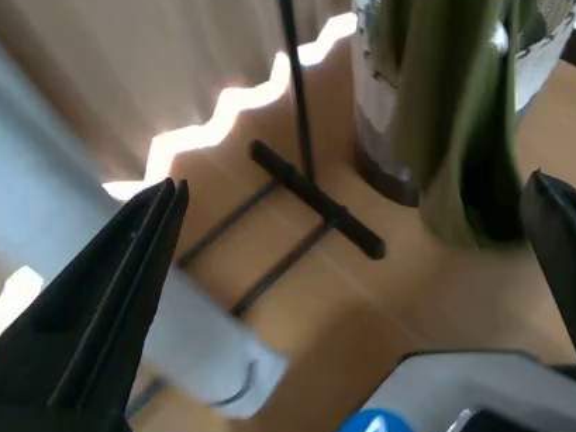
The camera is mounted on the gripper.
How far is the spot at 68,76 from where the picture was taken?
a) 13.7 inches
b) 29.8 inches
b

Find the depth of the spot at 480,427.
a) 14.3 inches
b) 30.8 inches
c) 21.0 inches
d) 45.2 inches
c

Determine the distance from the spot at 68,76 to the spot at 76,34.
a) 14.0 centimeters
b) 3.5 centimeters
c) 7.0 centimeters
c

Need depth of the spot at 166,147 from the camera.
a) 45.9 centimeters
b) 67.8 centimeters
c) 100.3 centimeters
c

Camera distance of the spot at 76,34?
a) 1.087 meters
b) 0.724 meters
b

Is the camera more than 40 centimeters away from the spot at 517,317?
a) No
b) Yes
b

